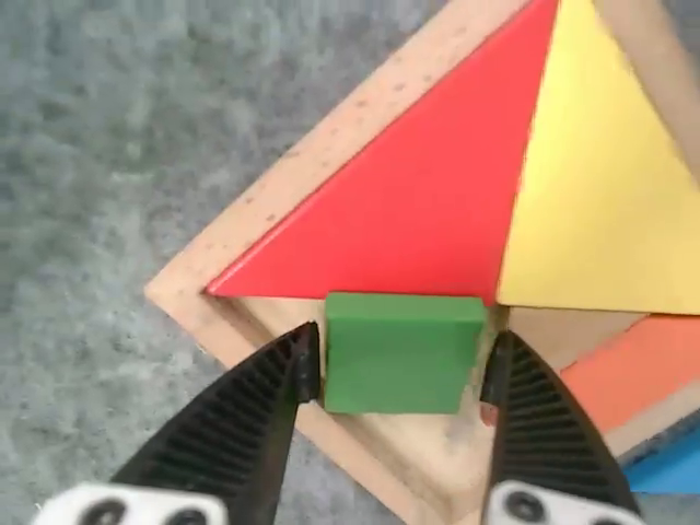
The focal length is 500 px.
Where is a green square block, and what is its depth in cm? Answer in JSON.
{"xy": [404, 352], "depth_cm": 11.8}
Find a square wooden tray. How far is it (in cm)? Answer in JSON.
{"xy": [329, 163], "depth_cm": 10.8}
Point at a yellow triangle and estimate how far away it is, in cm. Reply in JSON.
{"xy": [591, 197], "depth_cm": 10.9}
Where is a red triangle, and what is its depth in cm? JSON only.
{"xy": [427, 186], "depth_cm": 10.8}
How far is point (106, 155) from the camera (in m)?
0.12
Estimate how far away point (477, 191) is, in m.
0.11
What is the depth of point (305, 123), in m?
0.11
